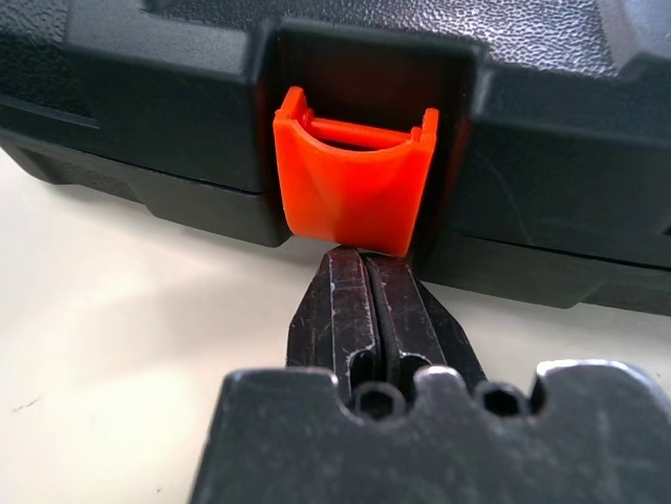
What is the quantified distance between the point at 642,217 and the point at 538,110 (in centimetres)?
2.6

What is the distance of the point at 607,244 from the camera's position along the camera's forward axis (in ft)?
0.235

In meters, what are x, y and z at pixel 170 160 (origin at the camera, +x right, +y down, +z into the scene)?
(-0.032, -0.018, 0.083)

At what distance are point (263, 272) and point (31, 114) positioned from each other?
0.204ft

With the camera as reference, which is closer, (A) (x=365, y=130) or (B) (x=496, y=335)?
(A) (x=365, y=130)

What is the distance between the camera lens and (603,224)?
6.8 centimetres

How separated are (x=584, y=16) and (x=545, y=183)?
2.5cm

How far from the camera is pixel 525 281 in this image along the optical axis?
0.090 m

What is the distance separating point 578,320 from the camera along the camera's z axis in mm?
103

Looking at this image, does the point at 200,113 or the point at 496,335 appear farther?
the point at 496,335

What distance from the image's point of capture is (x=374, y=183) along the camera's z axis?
70 mm

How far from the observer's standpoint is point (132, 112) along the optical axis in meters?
0.073

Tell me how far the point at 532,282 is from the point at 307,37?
6.7cm

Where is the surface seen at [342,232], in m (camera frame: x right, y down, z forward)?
(0.002, -0.003, 0.083)

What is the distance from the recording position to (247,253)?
118mm

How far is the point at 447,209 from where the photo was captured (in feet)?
0.247

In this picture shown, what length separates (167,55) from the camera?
0.210 ft

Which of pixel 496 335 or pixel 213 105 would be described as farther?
pixel 496 335

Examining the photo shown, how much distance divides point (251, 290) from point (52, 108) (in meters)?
0.060

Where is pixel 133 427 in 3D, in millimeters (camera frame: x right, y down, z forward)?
(-46, 42, 96)

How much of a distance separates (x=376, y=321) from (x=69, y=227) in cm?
10.5
